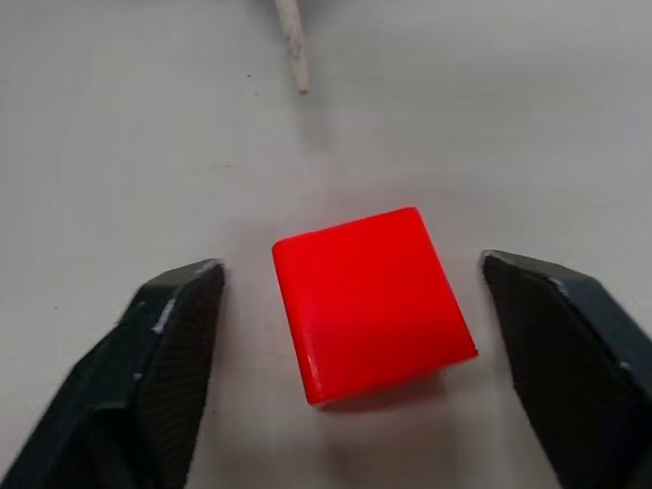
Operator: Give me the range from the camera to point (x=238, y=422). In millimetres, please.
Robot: 92 millimetres
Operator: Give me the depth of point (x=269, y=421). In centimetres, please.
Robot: 9.2 centimetres
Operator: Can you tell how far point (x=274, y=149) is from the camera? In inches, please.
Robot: 4.8 inches
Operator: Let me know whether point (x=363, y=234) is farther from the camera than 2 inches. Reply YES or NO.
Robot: YES
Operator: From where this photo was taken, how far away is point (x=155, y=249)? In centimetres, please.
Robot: 10.9 centimetres
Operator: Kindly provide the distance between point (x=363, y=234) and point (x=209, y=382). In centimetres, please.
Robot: 4.5 centimetres
